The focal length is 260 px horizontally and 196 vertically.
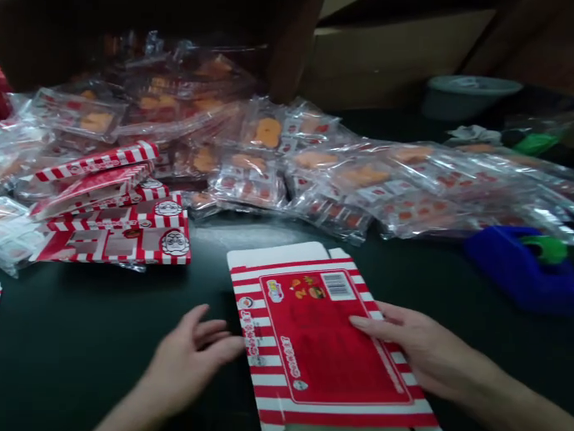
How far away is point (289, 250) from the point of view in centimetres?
38.3

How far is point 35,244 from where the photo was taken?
0.317 metres

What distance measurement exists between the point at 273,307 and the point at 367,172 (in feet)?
1.404

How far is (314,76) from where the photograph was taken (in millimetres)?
1189

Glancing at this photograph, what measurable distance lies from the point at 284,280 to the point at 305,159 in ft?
1.264

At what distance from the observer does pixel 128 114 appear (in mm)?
499

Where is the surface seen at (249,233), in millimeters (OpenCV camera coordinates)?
(-65, 44, 499)

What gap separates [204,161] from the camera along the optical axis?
0.565 metres

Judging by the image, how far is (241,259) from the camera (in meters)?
0.364

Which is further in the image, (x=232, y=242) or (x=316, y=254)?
(x=232, y=242)

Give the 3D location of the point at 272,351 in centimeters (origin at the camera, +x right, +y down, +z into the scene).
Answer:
(-1.3, 19.6, 29.4)

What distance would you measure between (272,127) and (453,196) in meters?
0.368

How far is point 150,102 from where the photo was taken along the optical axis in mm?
555

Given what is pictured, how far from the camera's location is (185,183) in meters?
0.574

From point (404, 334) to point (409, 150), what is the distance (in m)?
0.512

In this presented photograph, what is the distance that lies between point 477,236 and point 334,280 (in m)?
0.308

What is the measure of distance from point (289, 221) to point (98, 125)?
490 mm

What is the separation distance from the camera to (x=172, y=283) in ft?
1.241

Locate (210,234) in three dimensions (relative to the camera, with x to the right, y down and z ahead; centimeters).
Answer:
(-13.1, 4.4, 46.5)
